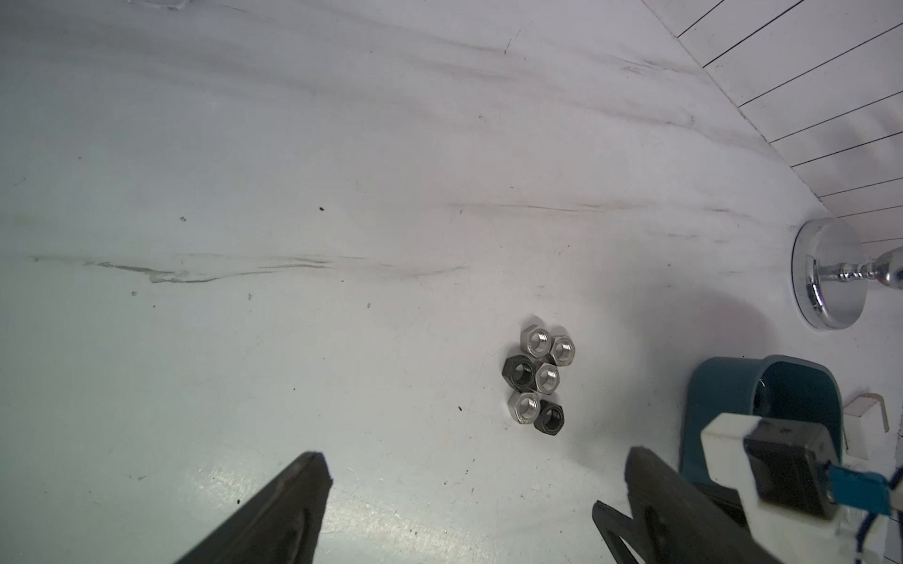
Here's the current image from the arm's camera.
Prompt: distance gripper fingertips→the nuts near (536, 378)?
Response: 17.7 centimetres

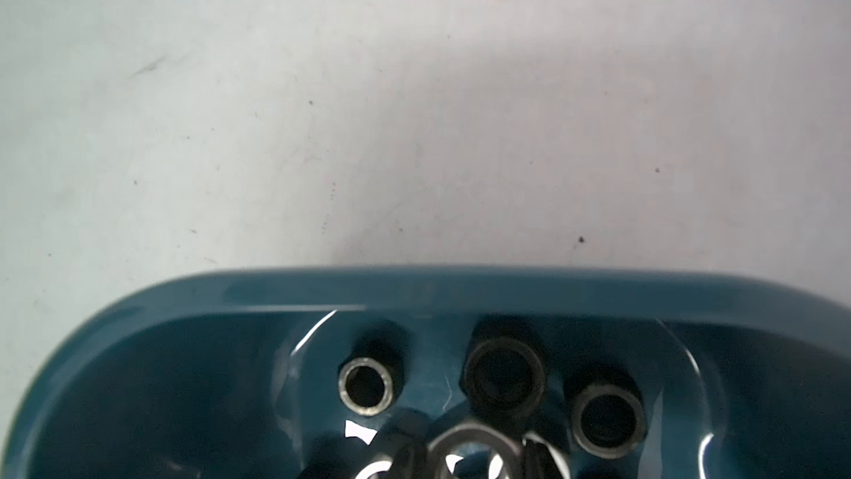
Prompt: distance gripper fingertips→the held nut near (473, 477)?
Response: 0.6 centimetres

